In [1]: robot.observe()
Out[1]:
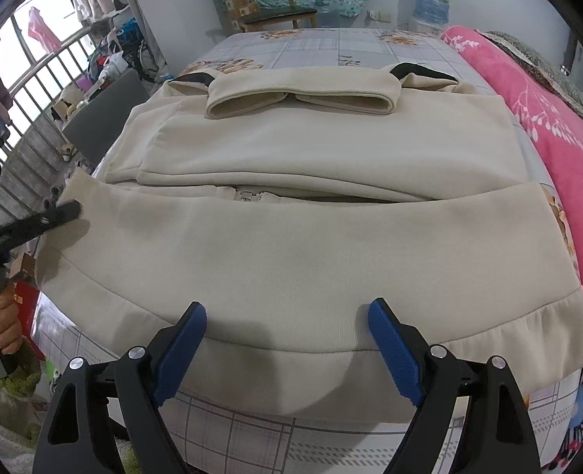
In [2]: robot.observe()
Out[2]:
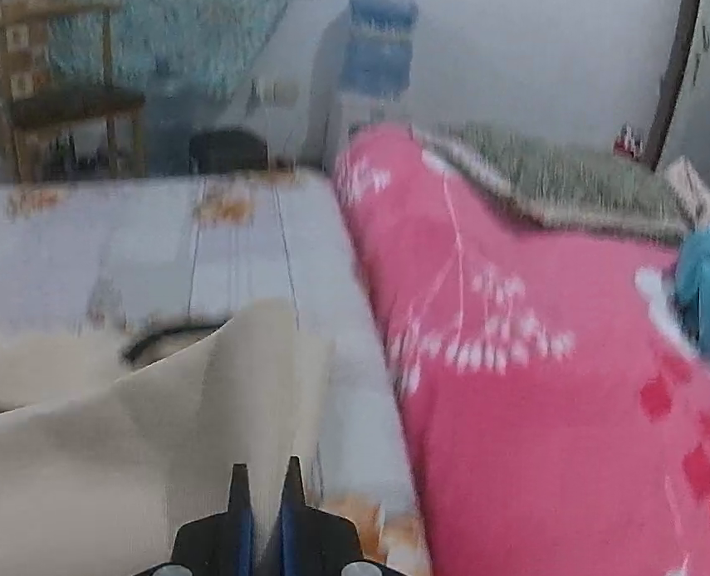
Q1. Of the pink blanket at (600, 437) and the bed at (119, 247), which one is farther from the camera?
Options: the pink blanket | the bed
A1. the bed

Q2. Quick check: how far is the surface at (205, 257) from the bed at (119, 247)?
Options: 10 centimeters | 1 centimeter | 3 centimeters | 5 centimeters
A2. 10 centimeters

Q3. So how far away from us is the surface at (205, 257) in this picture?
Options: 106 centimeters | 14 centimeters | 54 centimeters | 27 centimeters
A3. 54 centimeters

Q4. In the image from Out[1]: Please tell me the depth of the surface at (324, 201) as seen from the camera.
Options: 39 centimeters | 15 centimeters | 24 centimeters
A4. 15 centimeters

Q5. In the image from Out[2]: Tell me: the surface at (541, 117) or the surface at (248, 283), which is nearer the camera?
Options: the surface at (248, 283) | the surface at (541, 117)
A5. the surface at (248, 283)

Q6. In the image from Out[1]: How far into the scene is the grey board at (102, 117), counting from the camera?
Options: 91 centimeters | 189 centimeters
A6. 91 centimeters

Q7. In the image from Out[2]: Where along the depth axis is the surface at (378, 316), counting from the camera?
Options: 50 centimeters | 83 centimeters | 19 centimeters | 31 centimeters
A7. 50 centimeters

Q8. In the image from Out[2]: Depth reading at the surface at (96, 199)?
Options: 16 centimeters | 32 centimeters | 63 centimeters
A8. 63 centimeters

